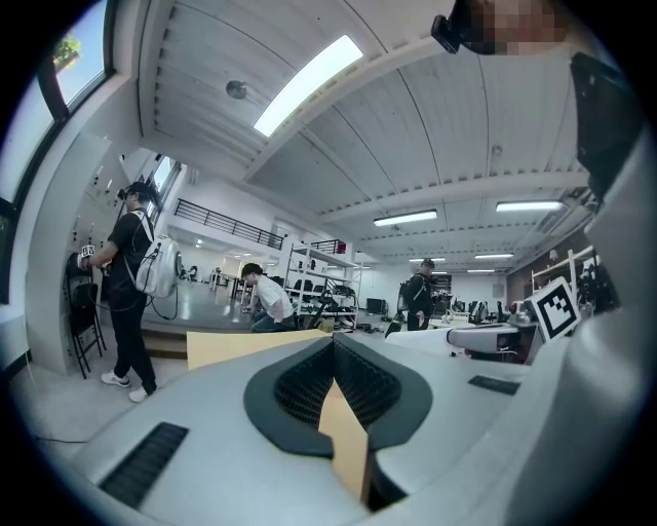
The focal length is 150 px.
As seen in the photo, which lies farther from the camera: point 410,152 or point 379,220?
a. point 410,152
b. point 379,220
Answer: b.
Tell me the distance from the camera to point 303,148.
a. 10.4 feet
b. 5.8 feet
Answer: b.
is point 443,173 further away than 3.6 feet from cam
a. Yes
b. No
Answer: a.
Which is nearer to the camera, would you say: point 336,133 or point 349,253?
a. point 336,133
b. point 349,253
Answer: a.
Say the depth of point 412,183.
a. 14.6 feet
b. 6.8 feet
Answer: b.
how far is it point 336,133 to point 443,173
a. 8.2 feet
b. 5.1 feet
c. 3.2 feet
d. 2.0 feet
Answer: b.
